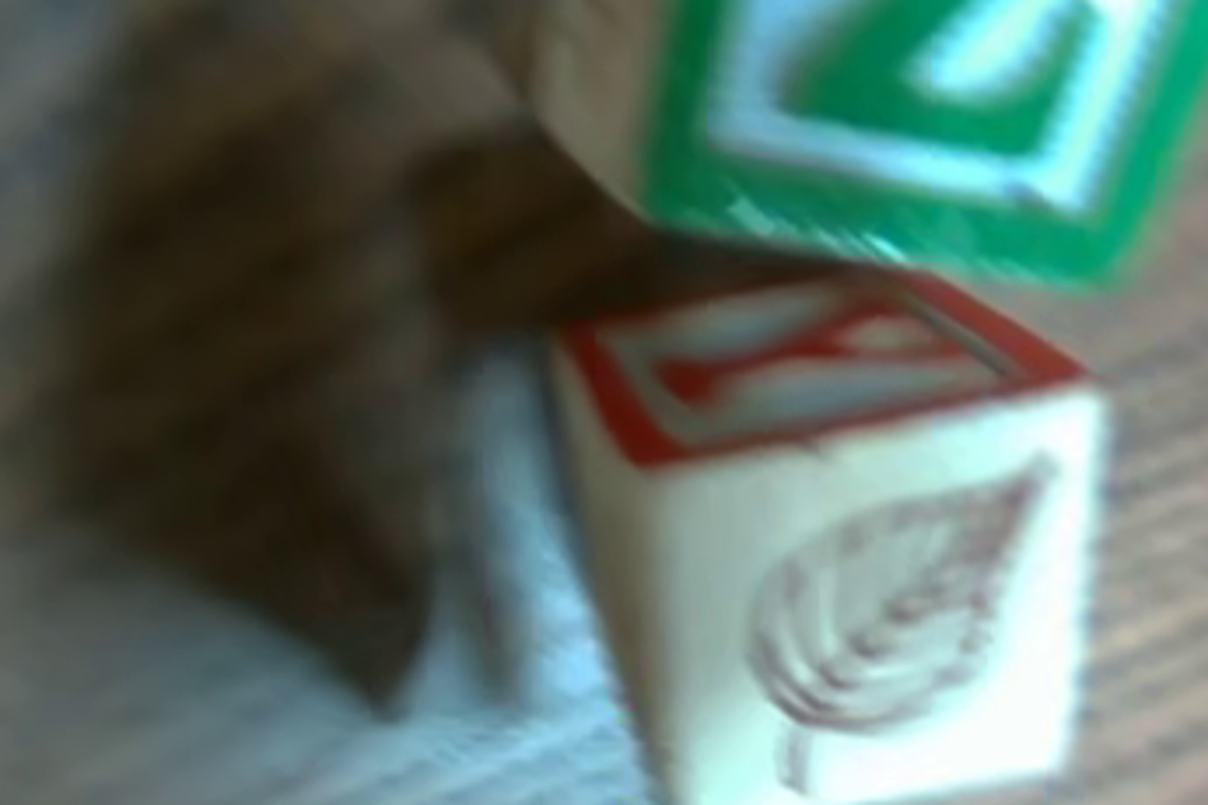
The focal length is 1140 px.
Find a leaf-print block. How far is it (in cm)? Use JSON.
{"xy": [838, 435], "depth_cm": 7.0}
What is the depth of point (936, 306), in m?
0.08
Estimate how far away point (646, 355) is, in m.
0.09
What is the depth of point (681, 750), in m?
0.08
